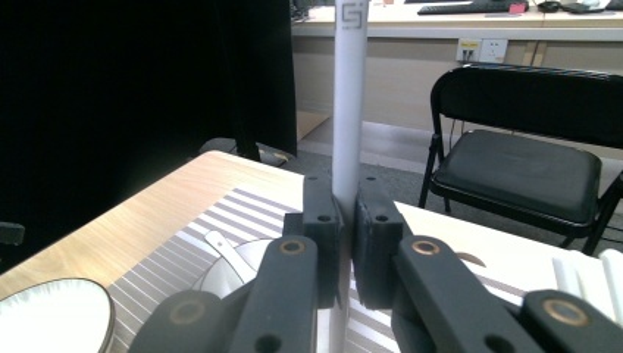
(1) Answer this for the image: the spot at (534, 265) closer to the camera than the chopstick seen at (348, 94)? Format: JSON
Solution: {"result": false}
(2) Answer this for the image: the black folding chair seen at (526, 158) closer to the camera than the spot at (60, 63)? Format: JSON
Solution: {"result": true}
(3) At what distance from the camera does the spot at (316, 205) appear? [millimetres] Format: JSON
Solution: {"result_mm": 86}
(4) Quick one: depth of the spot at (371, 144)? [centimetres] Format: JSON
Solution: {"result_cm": 201.1}
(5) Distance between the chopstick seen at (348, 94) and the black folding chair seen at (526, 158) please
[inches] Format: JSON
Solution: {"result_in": 42.7}
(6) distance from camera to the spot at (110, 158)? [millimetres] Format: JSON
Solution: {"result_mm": 1400}
